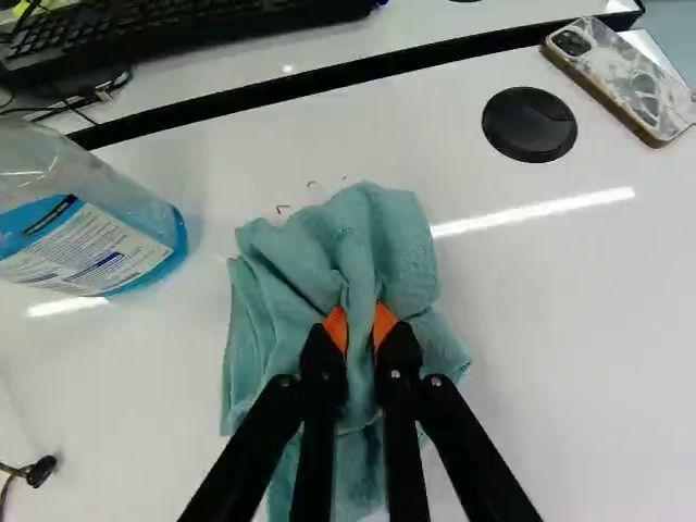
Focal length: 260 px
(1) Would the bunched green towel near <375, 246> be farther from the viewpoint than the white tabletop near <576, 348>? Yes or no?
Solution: No.
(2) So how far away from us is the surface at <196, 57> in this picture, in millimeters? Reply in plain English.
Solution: The surface at <196, 57> sits 295mm from the camera.
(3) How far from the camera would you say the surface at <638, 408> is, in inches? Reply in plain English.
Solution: Relative to the camera, the surface at <638, 408> sits at a depth of 7.3in.
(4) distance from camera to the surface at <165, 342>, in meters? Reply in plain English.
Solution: The surface at <165, 342> appears at a camera distance of 0.217m.
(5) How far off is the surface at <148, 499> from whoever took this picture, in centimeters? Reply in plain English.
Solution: Looking through the camera, the surface at <148, 499> is about 18.7cm away.
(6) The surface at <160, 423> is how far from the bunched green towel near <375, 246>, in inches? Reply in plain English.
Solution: The direct distance between the bunched green towel near <375, 246> and the surface at <160, 423> works out to 8.6in.
